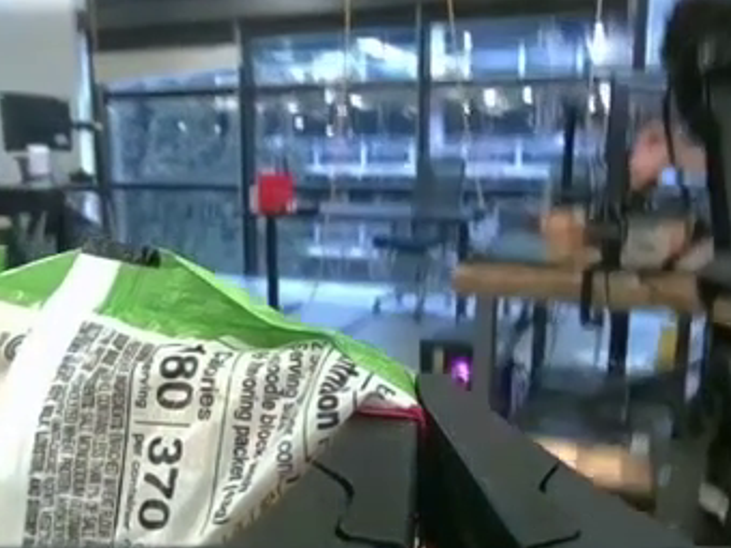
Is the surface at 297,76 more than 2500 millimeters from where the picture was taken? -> yes
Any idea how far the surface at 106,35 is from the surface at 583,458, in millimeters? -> The surface at 106,35 and the surface at 583,458 sit about 5577 millimeters from each other.
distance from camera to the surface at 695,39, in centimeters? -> Relative to the camera, the surface at 695,39 sits at a depth of 52.1 centimeters.
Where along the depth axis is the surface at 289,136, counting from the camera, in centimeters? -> Along the camera's viewing axis, the surface at 289,136 is 507.1 centimeters out.
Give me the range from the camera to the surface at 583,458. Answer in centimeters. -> In camera coordinates, the surface at 583,458 has a depth of 70.9 centimeters.
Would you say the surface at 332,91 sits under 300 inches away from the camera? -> yes
